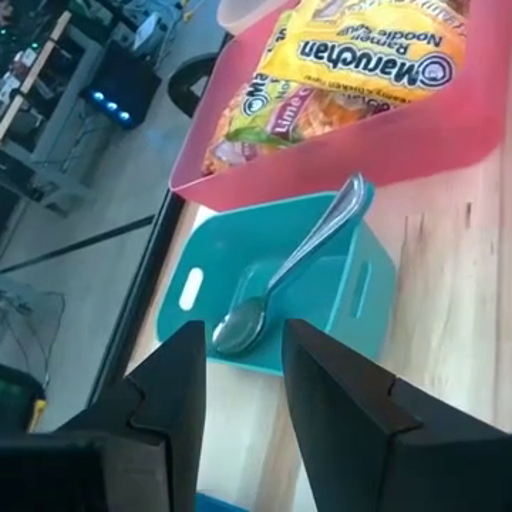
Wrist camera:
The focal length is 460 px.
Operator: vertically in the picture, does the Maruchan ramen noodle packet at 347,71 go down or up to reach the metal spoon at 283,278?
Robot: Down.
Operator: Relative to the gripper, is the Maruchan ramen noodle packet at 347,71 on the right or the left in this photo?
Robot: Right.
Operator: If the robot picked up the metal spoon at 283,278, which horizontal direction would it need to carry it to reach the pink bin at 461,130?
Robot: Right.
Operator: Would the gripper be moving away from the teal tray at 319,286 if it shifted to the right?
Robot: No.
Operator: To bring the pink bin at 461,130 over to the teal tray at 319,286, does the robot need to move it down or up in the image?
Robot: Down.
